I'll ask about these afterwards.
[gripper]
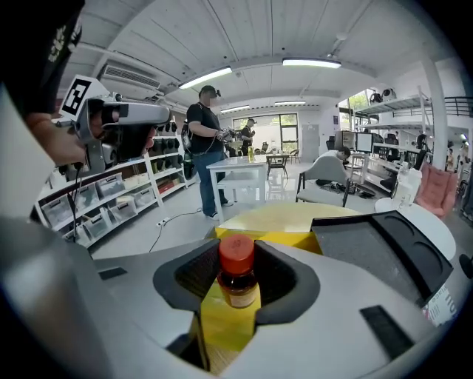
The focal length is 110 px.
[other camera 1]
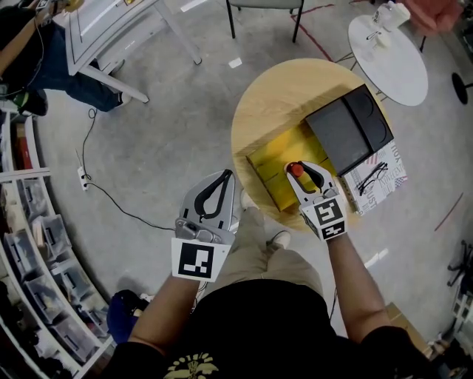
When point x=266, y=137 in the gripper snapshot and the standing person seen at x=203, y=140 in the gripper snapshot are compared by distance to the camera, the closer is the standing person seen at x=203, y=140 in the gripper snapshot.
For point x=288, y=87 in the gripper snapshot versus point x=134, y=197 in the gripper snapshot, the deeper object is point x=288, y=87 in the gripper snapshot.
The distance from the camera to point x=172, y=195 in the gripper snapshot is 2.70 meters.
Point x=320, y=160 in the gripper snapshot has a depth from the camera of 1.09 meters.
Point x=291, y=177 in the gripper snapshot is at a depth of 3.10 meters.
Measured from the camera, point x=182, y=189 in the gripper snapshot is 3.05 meters away.
